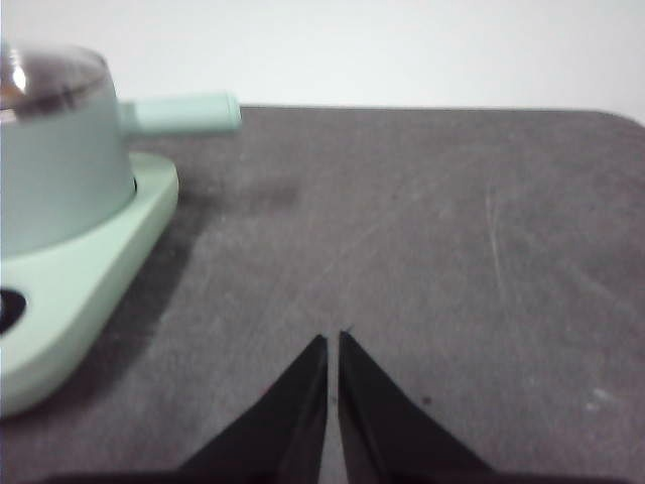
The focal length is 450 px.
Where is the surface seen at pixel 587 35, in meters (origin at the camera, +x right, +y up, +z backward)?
(0.362, 0.290, -0.644)

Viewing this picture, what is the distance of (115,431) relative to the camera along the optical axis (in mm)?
239

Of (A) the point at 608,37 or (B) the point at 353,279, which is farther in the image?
(A) the point at 608,37

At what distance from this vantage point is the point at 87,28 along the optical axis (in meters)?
0.654

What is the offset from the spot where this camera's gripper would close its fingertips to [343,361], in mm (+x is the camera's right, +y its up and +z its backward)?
(2, 2, 18)

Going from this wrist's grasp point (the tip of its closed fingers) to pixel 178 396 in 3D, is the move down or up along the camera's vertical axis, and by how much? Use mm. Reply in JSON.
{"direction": "down", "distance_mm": 59}

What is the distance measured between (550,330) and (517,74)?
49.6 cm

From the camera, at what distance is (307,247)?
38.4 centimetres

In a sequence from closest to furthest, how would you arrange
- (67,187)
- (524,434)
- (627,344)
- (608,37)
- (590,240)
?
(524,434) → (67,187) → (627,344) → (590,240) → (608,37)

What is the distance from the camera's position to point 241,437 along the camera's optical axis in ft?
0.247

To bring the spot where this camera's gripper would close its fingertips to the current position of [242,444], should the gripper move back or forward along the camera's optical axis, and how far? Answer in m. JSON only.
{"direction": "back", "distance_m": 0.050}

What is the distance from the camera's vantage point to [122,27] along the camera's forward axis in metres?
0.652

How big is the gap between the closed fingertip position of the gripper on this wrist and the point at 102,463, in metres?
0.172

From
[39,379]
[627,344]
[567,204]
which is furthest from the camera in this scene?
[567,204]

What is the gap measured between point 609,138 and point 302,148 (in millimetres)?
410

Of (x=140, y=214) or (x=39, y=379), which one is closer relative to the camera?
(x=39, y=379)

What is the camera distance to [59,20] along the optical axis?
648 mm

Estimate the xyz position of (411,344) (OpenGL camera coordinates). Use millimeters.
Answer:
(52, -67, -294)

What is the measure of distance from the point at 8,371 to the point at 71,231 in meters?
0.107

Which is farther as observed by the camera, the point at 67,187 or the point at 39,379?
the point at 67,187

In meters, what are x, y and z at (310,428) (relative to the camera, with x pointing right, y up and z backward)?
(-0.004, -0.038, -0.091)

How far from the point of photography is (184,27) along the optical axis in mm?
651

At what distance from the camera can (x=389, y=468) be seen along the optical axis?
6.7cm

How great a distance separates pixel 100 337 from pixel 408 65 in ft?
1.843

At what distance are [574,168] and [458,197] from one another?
6.64 inches

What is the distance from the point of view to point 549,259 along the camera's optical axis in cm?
37.5

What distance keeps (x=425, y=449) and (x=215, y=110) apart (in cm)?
30.3
